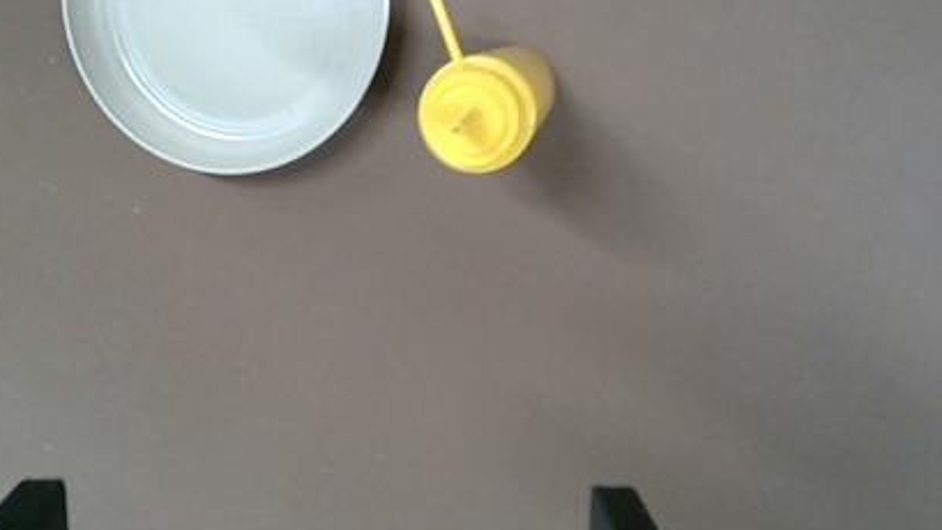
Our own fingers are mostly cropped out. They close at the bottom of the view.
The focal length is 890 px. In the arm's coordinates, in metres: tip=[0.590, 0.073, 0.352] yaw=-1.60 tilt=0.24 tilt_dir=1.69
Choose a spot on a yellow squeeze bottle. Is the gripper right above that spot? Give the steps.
Yellow squeeze bottle: pixel (484, 107)
Where the gripper would land: (514, 195)
Error right in the image ≈ 0.002 m
Error up in the image ≈ 0.060 m
Image right, in the arm's axes = (cos(yaw), sin(yaw)) = (cos(-1.60), sin(-1.60)) = (-0.029, -1.000)
Image up, in the arm's axes = (-sin(yaw), cos(yaw)) = (1.000, -0.029)
Move = error right × image right + error up × image up = 0.002 × (-0.029, -1.000) + 0.060 × (1.000, -0.029) = (0.060, -0.004) m
New position = tip + move = (0.590, 0.073) + (0.060, -0.004) = (0.650, 0.069) m
Distance to move = √(0.060² + (-0.004)²) = 0.060 m
Lined up (within 0.02 m)? 0.060 ≥ 0.02, so no
